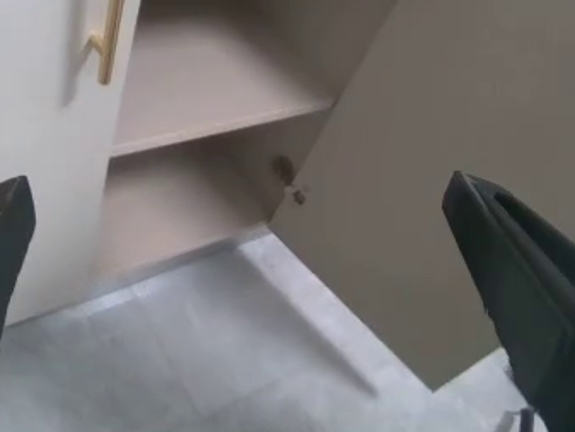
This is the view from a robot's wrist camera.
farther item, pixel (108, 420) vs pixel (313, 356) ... pixel (313, 356)
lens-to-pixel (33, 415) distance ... 30.2 inches
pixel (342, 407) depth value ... 40.3 inches
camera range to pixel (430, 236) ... 32.6 inches
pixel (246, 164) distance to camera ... 42.6 inches
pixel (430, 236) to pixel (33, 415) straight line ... 24.9 inches
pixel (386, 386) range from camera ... 43.0 inches
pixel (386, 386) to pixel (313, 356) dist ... 6.2 inches
